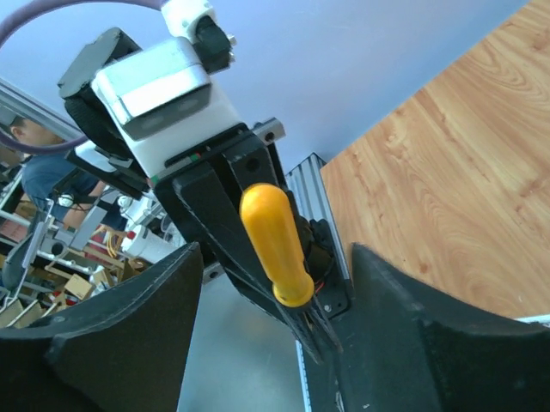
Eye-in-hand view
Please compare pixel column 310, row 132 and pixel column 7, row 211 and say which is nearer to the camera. Pixel column 310, row 132 is nearer the lens.
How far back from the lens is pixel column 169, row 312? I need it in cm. About 10.5 cm from the camera.
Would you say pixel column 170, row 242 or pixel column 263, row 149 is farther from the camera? My answer is pixel column 170, row 242.
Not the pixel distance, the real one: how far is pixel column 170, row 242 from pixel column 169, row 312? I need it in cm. 97.7 cm
